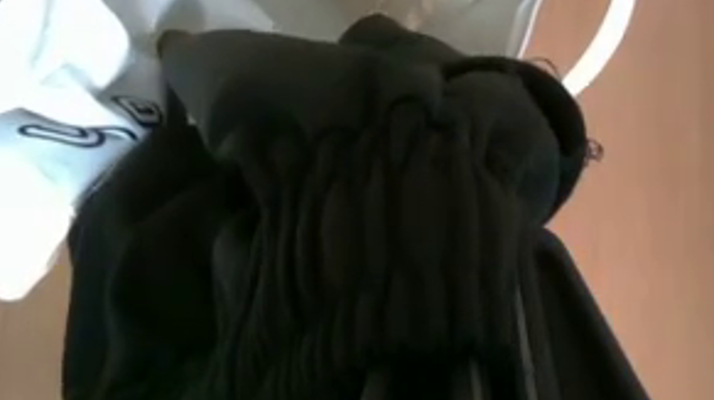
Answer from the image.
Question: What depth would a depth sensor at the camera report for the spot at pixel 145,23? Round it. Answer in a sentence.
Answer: The depth is 20 inches.

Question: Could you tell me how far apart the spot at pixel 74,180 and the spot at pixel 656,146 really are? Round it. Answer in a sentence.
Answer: It comes to 26 inches.

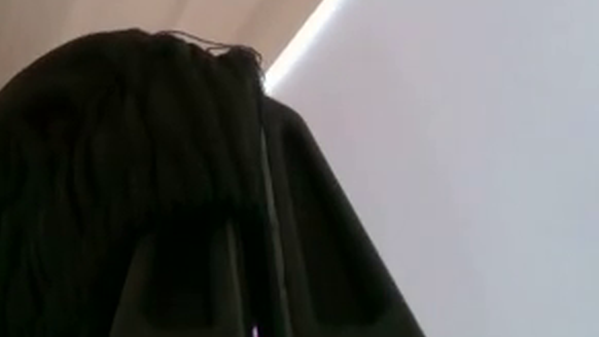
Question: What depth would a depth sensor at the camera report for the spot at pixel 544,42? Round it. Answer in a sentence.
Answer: The depth is 33 inches.

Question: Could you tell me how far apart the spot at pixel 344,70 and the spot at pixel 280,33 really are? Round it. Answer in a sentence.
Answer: It comes to 7 inches.

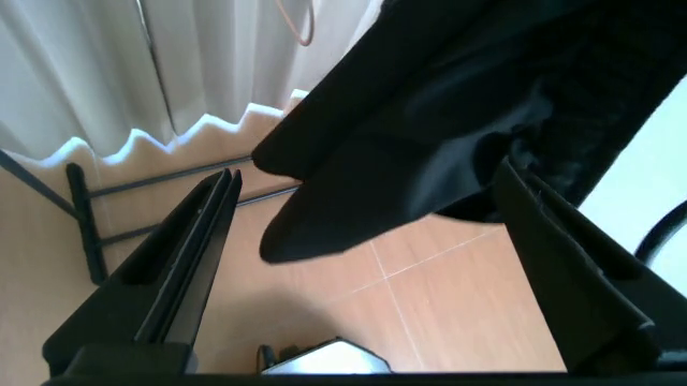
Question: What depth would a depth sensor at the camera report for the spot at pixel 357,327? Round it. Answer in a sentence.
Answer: The depth is 50 inches.

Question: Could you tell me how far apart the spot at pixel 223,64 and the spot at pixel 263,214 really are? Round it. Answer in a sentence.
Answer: It comes to 21 inches.

